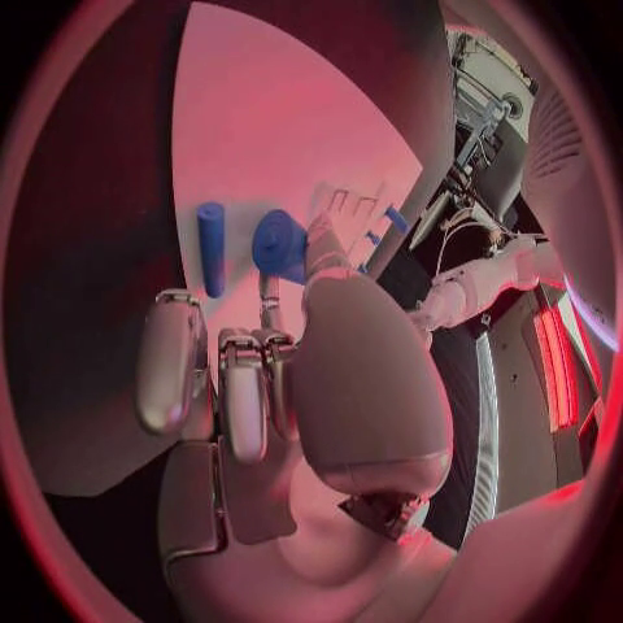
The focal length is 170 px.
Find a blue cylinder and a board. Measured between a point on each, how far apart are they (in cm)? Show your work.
Blue cylinder: at (210, 248), depth ≈ 7.9 cm
Board: at (286, 117), depth ≈ 7.3 cm
Difference in the image plane ≈ 7.1 cm
Depth difference = 7.9 - 7.3 = 0.6 cm
Distance = √(difference in the image plane² + depth difference²) = √(7.1² + 0.6²) = 7.1 cm
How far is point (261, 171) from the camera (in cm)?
8.8
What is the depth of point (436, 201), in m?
1.171
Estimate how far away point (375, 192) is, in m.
0.192
